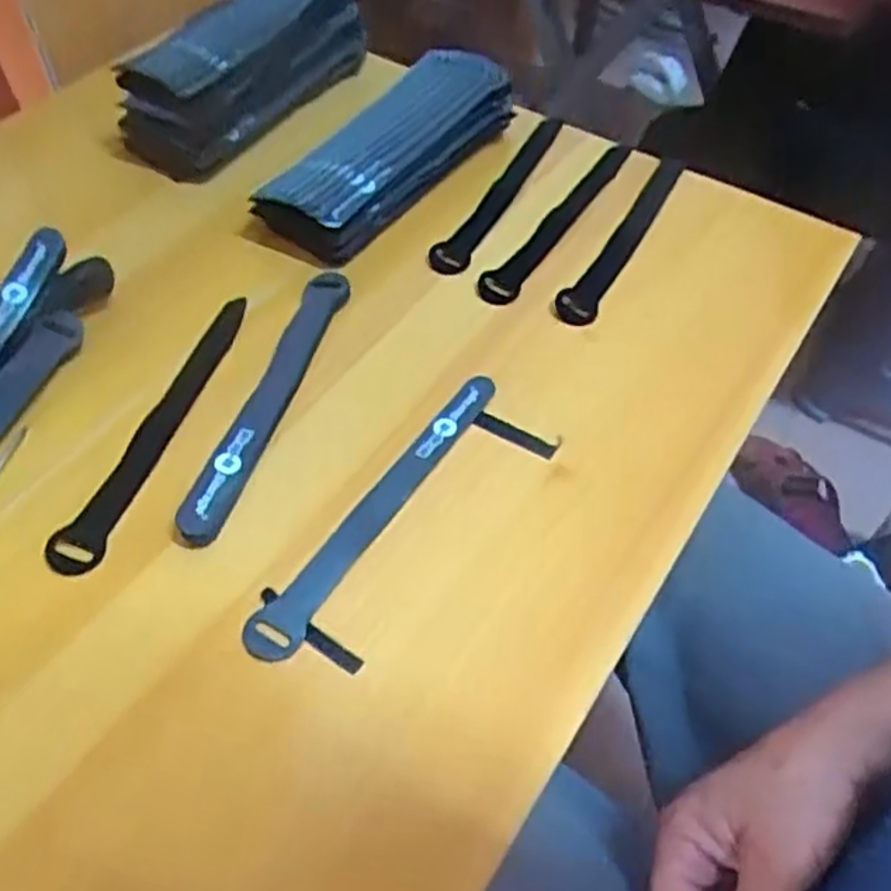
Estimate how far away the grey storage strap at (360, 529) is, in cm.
42.9
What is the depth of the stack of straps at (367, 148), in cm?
57.7
